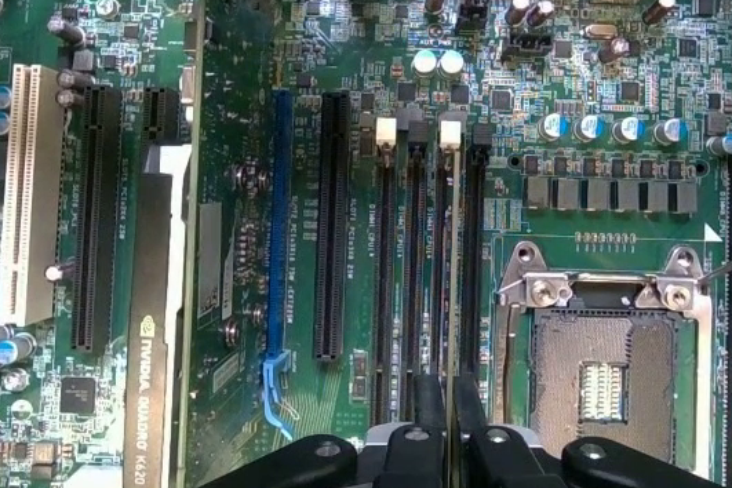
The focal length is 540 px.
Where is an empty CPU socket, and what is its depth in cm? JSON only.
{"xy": [603, 371], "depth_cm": 18.6}
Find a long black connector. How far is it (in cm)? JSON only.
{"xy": [330, 226], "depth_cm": 18.9}
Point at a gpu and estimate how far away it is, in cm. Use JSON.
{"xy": [149, 371], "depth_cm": 11.8}
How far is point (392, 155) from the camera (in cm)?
18.3
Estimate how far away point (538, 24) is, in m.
0.190
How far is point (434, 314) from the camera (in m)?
0.187
